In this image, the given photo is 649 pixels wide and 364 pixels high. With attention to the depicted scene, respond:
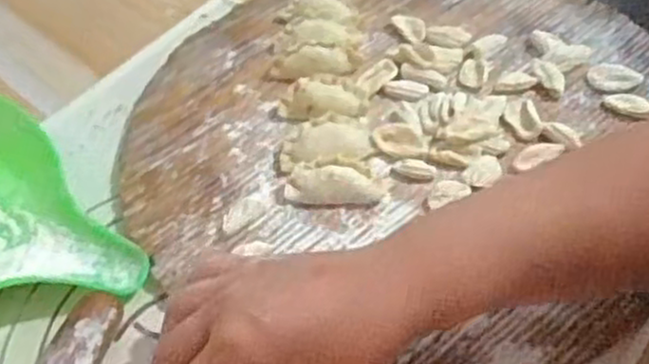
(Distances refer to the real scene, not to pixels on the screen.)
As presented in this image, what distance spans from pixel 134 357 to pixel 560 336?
224 millimetres

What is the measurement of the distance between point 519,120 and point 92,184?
0.277 metres

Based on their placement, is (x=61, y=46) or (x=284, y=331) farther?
(x=61, y=46)

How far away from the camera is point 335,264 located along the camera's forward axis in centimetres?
34.7

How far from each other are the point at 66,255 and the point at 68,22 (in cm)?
23.3

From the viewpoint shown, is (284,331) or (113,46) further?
(113,46)

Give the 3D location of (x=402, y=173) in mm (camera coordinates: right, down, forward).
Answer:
(48, -5, 462)

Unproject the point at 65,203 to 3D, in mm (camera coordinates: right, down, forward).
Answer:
(-148, 12, 442)

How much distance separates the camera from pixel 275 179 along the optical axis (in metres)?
0.470

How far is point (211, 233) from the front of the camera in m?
0.452

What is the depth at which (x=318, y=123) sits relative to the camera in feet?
1.555

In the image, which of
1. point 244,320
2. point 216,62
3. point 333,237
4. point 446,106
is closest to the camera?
point 244,320

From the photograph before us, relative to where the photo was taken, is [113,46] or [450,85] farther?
[113,46]

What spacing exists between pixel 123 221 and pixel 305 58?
0.160 metres

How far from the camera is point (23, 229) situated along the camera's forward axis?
46.8cm

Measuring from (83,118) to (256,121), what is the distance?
0.414 ft

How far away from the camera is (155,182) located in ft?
1.574

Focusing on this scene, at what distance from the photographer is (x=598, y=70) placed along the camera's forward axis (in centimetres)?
49.9

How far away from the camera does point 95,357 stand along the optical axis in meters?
0.396

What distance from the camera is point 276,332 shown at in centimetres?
32.6

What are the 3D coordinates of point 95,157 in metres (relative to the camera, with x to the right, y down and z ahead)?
(-0.152, -0.016, 0.513)

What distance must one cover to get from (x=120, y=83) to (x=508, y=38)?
0.278 m

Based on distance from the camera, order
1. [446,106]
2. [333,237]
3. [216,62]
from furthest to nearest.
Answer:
[216,62] > [446,106] > [333,237]
